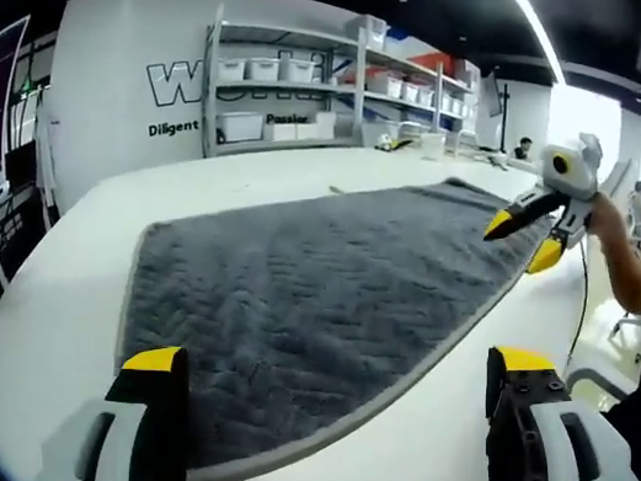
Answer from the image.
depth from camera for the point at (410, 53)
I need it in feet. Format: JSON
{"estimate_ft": 11.0}

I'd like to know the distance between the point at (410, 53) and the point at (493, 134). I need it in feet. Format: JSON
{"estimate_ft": 9.2}

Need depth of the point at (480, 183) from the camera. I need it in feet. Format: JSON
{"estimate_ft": 2.4}

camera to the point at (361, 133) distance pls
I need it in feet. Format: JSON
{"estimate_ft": 8.2}

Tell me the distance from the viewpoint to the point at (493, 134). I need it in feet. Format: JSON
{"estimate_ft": 14.9}

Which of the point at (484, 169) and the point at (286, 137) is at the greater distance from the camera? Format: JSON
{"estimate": "point at (286, 137)"}

